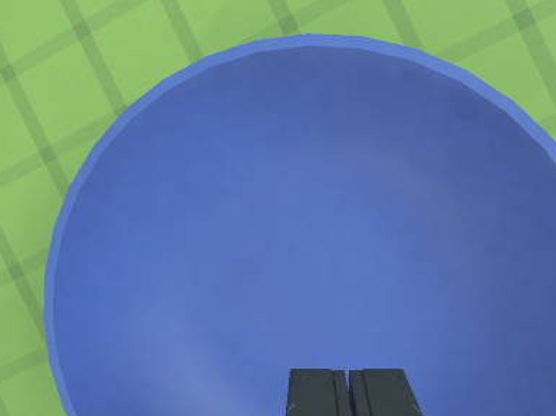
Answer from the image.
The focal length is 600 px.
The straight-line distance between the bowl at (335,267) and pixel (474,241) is 44 millimeters.
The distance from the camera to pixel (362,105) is 172 millimeters.
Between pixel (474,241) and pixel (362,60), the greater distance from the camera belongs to pixel (474,241).
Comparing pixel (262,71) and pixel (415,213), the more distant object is pixel (415,213).
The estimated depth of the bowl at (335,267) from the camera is 194 millimeters.
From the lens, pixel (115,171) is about 172 millimeters away.
